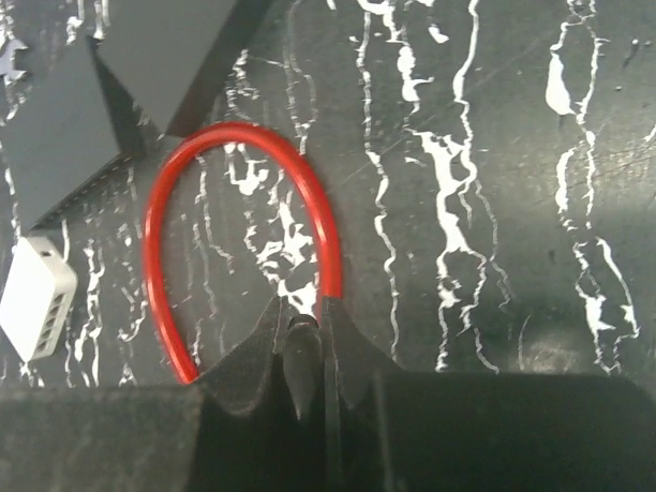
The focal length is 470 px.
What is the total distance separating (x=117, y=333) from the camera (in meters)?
0.388

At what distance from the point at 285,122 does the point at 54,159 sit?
0.730ft

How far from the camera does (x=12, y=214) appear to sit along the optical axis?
468 mm

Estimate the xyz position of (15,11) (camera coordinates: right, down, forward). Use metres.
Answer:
(-0.304, -0.228, 0.438)

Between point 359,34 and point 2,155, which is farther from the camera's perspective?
point 2,155

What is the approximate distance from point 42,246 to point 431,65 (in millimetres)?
379

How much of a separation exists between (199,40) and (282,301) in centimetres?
17.0

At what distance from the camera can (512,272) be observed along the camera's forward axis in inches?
8.78

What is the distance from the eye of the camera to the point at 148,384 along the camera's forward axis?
37.1 cm

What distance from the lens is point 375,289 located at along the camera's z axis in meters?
0.261

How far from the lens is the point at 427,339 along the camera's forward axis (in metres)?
0.247

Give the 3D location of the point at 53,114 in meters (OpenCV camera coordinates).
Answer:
(-0.227, -0.109, 0.374)

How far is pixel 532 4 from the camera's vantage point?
211 millimetres

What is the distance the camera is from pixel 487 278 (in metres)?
0.229

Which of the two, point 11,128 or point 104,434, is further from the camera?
point 11,128

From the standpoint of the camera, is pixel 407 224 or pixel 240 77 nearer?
pixel 407 224

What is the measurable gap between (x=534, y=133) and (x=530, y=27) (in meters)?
0.048
